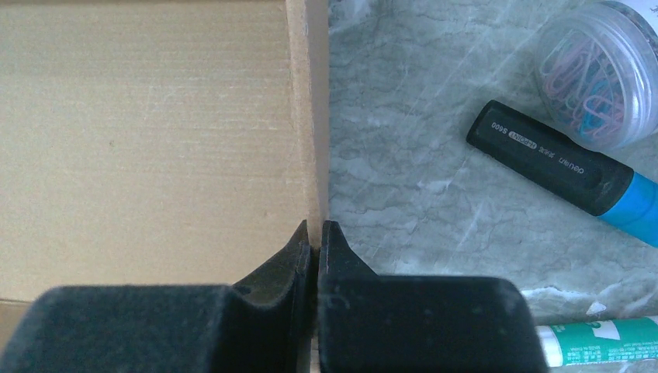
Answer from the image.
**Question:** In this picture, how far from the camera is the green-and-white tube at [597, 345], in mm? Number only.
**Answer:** 166

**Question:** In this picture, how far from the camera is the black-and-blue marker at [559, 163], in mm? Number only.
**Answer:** 159

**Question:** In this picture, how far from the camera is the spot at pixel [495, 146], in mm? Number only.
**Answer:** 165

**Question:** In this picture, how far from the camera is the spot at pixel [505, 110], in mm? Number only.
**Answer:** 164

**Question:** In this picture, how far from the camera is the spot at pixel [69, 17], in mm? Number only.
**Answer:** 167

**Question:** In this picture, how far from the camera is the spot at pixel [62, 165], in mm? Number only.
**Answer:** 191

